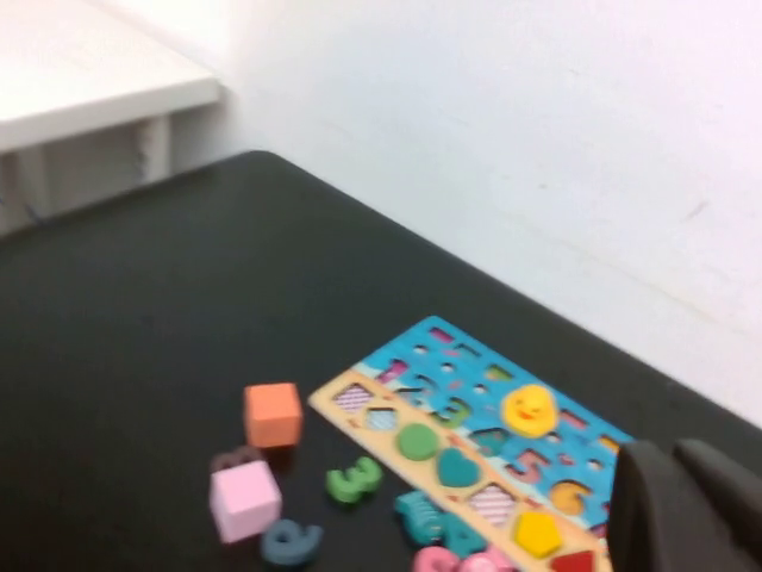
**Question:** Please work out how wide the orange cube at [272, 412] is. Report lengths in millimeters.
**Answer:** 45 mm

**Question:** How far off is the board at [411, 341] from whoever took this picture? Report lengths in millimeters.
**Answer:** 709 mm

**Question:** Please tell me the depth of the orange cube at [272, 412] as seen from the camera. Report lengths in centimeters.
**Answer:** 56.6 cm

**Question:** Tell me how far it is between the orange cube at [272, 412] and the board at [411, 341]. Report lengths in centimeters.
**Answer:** 19.1 cm

